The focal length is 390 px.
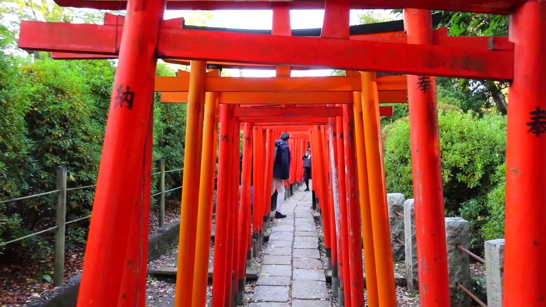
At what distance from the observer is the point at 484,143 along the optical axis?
16.8 ft

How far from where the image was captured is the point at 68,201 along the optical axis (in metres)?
4.27

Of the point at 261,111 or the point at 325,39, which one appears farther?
the point at 261,111

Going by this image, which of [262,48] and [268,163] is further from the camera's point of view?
[268,163]

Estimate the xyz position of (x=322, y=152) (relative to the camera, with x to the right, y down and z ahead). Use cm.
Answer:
(78, -1, 611)

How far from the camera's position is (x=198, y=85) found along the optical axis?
2.55 m

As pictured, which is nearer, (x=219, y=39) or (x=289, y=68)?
(x=219, y=39)

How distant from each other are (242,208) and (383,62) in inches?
155

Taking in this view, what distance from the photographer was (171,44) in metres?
1.44

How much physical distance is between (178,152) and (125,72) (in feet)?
21.9

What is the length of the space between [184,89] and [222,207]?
1.13m

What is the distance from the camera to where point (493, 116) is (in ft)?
23.5

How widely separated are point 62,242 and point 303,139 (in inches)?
455

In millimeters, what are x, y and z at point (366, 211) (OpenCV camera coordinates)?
(668, 415, 2787)

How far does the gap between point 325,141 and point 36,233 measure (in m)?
4.16

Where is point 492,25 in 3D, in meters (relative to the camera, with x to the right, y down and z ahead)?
(2.17, -1.26, 3.83)

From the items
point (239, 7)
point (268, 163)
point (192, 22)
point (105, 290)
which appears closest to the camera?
point (105, 290)

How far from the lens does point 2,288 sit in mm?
3338

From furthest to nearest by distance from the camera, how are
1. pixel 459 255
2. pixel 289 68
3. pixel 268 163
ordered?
1. pixel 268 163
2. pixel 459 255
3. pixel 289 68

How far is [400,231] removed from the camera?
521 cm

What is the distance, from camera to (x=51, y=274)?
3723 mm

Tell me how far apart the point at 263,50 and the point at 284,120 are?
318 centimetres

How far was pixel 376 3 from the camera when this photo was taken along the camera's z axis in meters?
1.52
